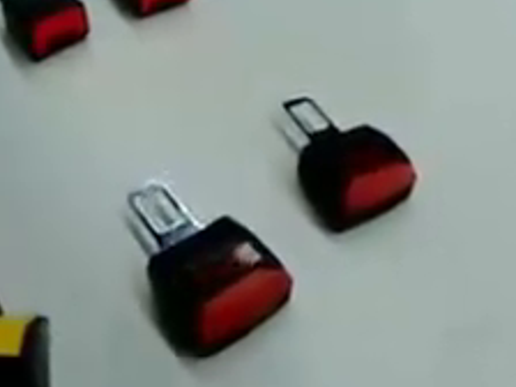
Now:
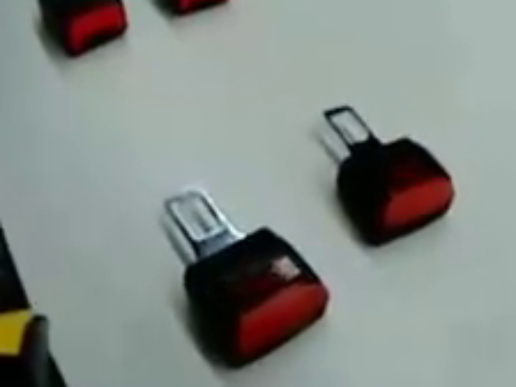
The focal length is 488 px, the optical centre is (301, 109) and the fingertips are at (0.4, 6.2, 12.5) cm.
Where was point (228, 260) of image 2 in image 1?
[191, 250]
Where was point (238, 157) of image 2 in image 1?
[199, 152]
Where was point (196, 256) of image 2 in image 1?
[159, 248]
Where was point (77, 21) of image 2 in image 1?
[40, 26]
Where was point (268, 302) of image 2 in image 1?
[230, 290]
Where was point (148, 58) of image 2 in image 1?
[110, 60]
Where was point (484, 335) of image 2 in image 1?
[454, 318]
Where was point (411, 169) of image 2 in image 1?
[371, 155]
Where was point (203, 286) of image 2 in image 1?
[169, 277]
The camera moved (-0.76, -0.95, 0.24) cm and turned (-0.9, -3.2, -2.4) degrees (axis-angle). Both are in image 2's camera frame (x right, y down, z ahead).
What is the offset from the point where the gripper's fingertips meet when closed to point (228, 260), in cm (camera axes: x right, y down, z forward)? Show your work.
In image 1: (191, 250)
Lens distortion: small
Corrected for the turn = (191, 250) rotated by (0.9, 3.2, 2.4) degrees = (214, 236)
Disparity in y = 236 - 260 = -24 px
Pixels from centre = 236 - 109 = 127 px
Depth = (focal length · move down - pixels from centre · move ahead) / disparity = (488 · (-0.95) - 127 · 0.24) / (-24) = (-463.6 - 30.48) / (-24) = -494.08 / (-24) = 20.6 cm
Right of the camera ≈ -3.2 cm
Down from the camera ≈ 6.7 cm
From the fingertips = (right, down, depth) - fingertips = (-3.2, 6.7, 20.6) - (0.4, 6.2, 12.5) = (-3.6, 0.5, 8.1) cm
Between the fingers? no
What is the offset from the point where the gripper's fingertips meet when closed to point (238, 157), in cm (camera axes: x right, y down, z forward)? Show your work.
In image 1: (199, 152)
Lens distortion: small
Corrected for the turn = (199, 152) rotated by (0.9, 3.2, 2.4) degrees = (226, 140)
Disparity in y = 140 - 157 = -17 px
Pixels from centre = 140 - 109 = 31 px
Depth = (focal length · move down - pixels from centre · move ahead) / disparity = (488 · (-0.95) - 31 · 0.24) / (-17) = (-463.6 - 7.44) / (-17) = -471.04 / (-17) = 27.7 cm
Right of the camera = (x - centre x) · depth / focal length = (238 - 301) · 27.7 / 488 = -3.6 cm
Down from the camera = (y - centre y) · depth / focal length = (157 - 109) · 27.7 / 488 = 2.7 cm
From the fingertips = (right, down, depth) - fingertips = (-3.6, 2.7, 27.7) - (0.4, 6.2, 12.5) = (-4.0, -3.5, 15.2) cm
Between the fingers? no
